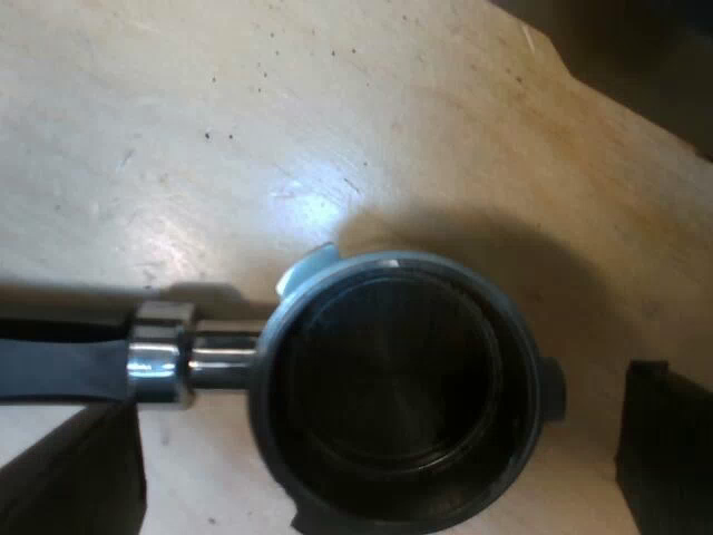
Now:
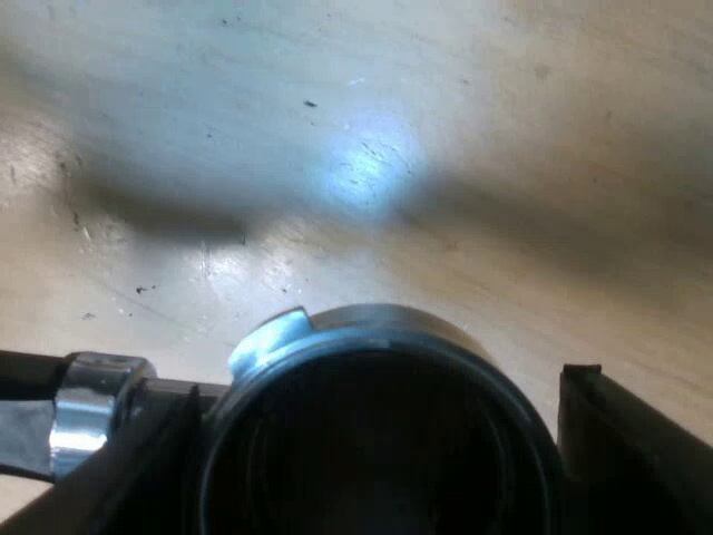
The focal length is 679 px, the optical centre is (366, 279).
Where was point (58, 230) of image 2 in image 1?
out of view
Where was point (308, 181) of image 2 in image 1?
hidden
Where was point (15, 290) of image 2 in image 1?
out of view
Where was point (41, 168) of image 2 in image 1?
out of view
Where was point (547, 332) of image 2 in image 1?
out of view
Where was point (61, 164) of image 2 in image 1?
out of view
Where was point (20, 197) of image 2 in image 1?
out of view
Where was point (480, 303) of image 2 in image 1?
out of view
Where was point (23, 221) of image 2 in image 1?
out of view
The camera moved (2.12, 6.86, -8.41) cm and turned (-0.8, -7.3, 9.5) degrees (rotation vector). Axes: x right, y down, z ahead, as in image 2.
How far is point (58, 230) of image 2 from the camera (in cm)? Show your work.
Same point in image 1: out of view, so can't triangulate
Depth by eye ≈ 28.4 cm
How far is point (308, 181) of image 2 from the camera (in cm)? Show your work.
Same point in image 1: hidden, so can't triangulate
Depth by eye ≈ 26.3 cm
